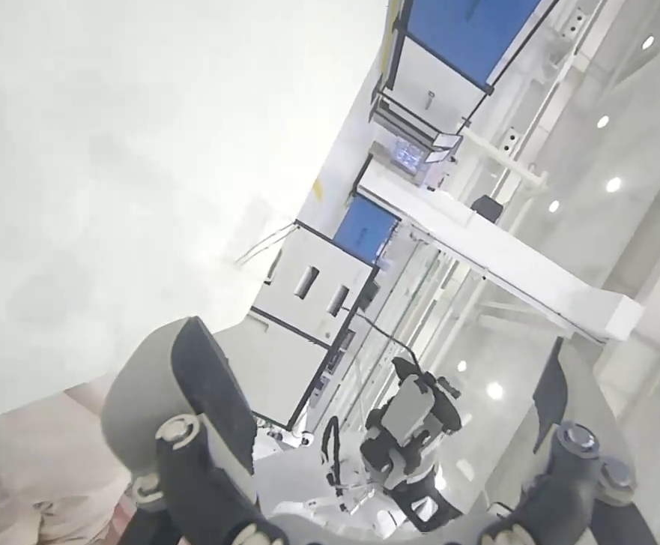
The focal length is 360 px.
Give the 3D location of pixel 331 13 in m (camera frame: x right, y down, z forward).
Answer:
(0.005, -0.268, 0.396)

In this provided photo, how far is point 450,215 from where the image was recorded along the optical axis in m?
4.00

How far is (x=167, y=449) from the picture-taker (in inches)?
2.86

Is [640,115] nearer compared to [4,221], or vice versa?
[4,221]

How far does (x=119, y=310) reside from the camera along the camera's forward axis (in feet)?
0.96

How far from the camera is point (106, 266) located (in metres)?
0.26

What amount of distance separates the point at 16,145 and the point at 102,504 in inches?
25.69

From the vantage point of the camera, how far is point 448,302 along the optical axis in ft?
17.95

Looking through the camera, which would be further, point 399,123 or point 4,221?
point 399,123

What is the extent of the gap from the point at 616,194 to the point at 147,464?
5.25 metres

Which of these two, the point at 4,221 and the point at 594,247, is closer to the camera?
the point at 4,221

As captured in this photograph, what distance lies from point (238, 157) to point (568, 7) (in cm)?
604.0

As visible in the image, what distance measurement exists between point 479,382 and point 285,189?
4.98 meters

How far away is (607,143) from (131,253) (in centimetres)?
576.3

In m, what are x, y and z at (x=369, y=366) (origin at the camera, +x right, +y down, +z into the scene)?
(0.692, 1.634, 5.684)

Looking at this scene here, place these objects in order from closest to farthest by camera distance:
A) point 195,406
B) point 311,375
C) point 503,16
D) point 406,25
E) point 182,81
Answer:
point 195,406 < point 182,81 < point 311,375 < point 503,16 < point 406,25

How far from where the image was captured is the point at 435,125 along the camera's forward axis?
3627 millimetres

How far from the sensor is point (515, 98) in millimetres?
4689

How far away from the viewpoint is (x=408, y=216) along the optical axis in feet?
13.41

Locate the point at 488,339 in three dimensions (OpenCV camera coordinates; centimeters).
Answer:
(244.6, 101.3, 481.1)

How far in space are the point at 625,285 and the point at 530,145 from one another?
2510 millimetres

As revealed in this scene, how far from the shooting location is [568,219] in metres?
4.36

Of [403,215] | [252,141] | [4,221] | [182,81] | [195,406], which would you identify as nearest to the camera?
[195,406]
